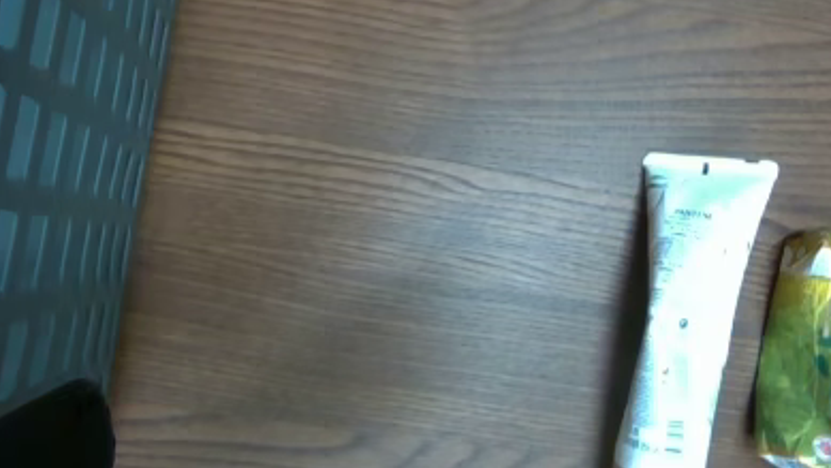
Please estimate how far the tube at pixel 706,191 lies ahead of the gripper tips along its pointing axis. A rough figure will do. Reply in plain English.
About 28 cm.

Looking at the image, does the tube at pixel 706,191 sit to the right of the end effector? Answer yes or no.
yes

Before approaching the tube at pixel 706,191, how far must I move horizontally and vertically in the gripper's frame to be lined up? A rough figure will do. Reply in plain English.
It's 14 cm right and 11 cm down.

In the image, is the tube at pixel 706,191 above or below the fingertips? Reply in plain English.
In the image, the tube at pixel 706,191 is above the fingertips.

